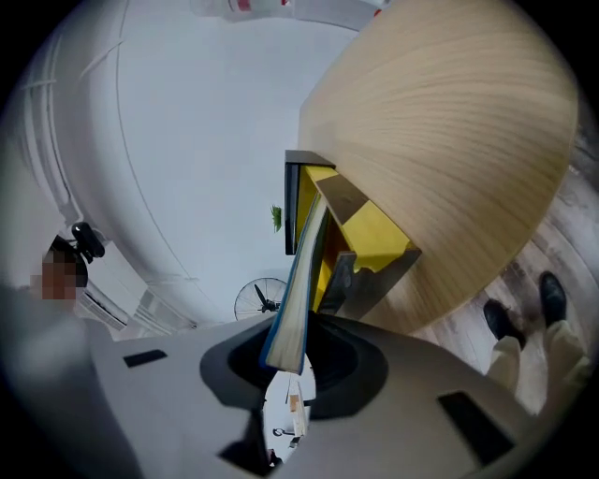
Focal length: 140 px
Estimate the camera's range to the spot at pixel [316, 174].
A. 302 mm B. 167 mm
B
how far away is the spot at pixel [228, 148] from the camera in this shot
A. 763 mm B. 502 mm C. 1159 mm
A
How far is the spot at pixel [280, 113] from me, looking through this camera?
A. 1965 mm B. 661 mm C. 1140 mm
B
